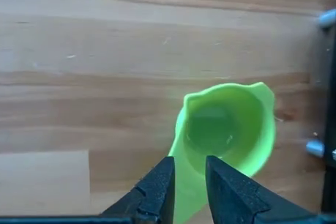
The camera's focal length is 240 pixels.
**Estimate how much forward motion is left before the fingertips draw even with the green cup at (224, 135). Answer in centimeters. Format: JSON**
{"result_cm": 7.6}

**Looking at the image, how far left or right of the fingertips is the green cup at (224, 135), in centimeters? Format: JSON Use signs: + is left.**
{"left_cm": -3.1}

